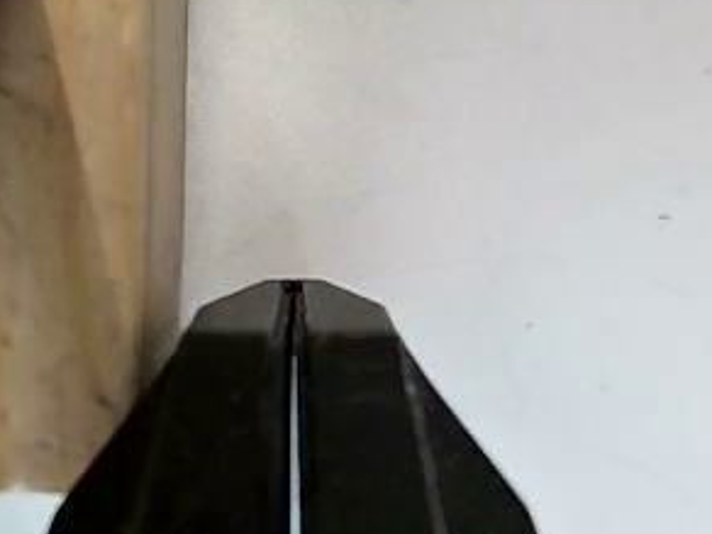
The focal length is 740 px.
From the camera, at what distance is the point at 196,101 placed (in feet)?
0.338

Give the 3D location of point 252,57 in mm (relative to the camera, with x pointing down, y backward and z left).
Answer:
(-31, -107, 15)

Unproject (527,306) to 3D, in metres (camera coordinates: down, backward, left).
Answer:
(0.006, -0.110, -0.025)

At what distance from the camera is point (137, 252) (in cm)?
8.7

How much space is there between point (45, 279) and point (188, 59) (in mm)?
41

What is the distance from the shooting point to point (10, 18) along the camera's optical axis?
0.082 metres

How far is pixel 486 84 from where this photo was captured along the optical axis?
0.114 meters

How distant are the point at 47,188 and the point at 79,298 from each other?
1.3cm

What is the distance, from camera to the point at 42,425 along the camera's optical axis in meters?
0.077

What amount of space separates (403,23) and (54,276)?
66mm

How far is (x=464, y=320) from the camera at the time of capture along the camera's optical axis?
107 mm

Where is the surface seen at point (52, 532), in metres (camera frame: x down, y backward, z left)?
(0.022, -0.059, 0.025)

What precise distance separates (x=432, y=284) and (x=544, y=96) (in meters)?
0.035

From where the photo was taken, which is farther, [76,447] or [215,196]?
[215,196]

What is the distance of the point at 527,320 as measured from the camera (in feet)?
0.360

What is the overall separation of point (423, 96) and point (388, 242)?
23 millimetres

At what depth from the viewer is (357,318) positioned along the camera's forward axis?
0.279 feet

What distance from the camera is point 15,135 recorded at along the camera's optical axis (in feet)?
0.263

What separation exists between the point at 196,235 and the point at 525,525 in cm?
5.6
